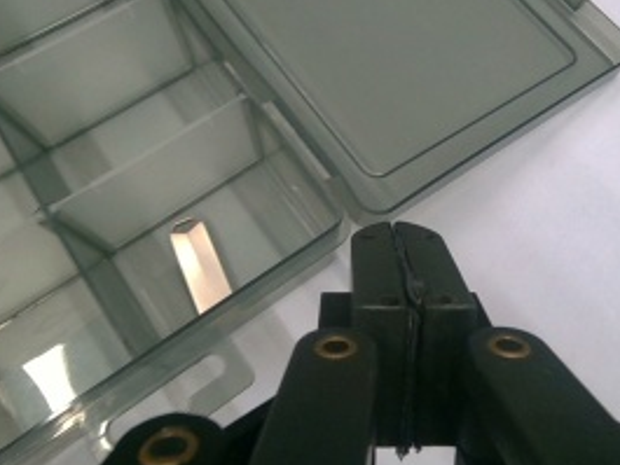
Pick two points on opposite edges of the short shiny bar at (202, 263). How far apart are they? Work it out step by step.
Actual size ~ 1.2 cm
Edge pixels: (183, 271), (218, 257)
Apparent size = sqrt((218 - 183)**2 + (271 - 257)**2) = 38 px
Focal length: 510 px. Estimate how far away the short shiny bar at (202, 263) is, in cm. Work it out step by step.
Depth = focal length * actual size / apparent size = 510 * 1.2 / 38 = 16.1 cm
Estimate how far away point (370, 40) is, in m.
0.203
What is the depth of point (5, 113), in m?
0.158
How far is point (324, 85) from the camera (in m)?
0.196
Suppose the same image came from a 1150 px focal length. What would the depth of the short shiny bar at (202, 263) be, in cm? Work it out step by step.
Depth = focal length * actual size / apparent size = 1150 * 1.2 / 38 = 36.3 cm
